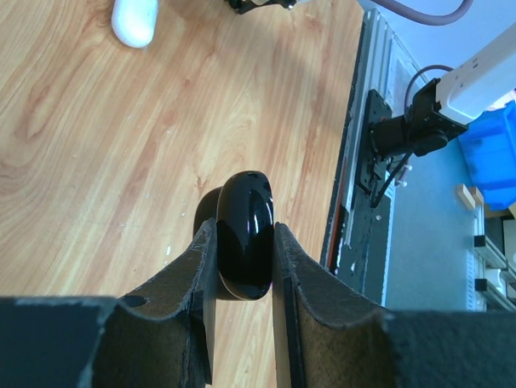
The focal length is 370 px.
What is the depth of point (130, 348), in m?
0.04
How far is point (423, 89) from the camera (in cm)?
54.1
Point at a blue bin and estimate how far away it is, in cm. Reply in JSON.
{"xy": [498, 153], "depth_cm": 88.3}
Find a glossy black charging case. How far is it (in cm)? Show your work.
Location: (245, 256)
Edge pixels: (243, 171), (247, 300)
Span in the image = √((247 − 243)² + (300 − 171)²) = 129 px
True span ≈ 5.1 cm
Depth = focal length × true span ÷ span in the image = 370 × 5.1 ÷ 129 = 14.6 cm
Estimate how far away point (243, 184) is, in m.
0.15
